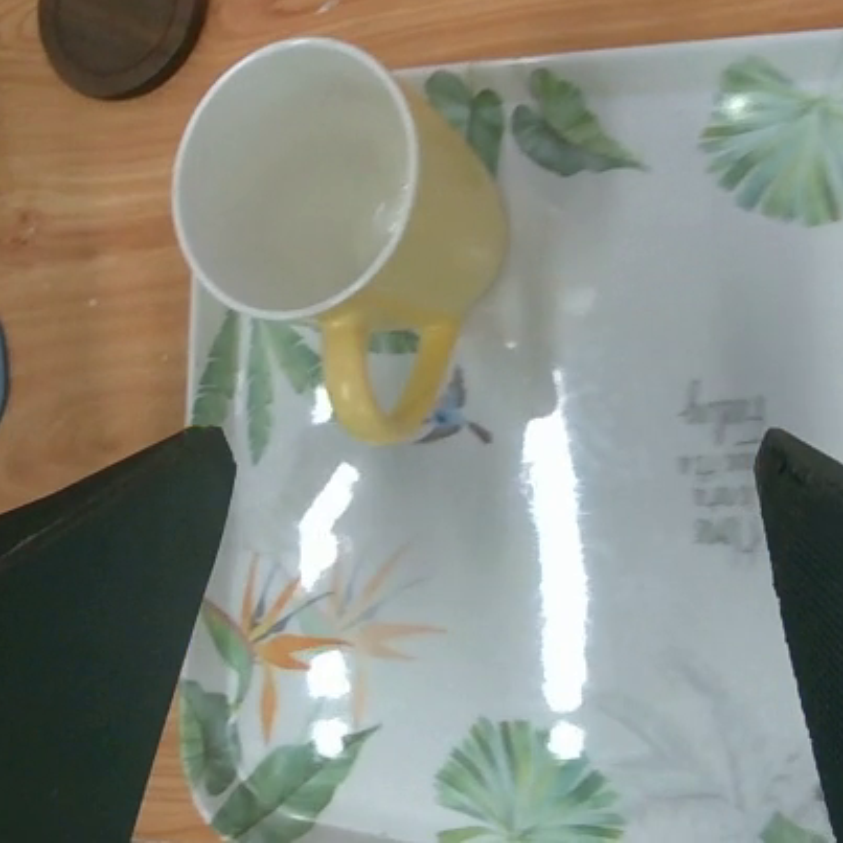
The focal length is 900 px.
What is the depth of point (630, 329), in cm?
32.3
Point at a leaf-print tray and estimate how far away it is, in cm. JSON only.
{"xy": [486, 666], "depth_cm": 33.5}
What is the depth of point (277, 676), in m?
0.363
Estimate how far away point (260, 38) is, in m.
0.386
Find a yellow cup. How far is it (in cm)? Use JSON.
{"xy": [333, 193], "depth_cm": 30.9}
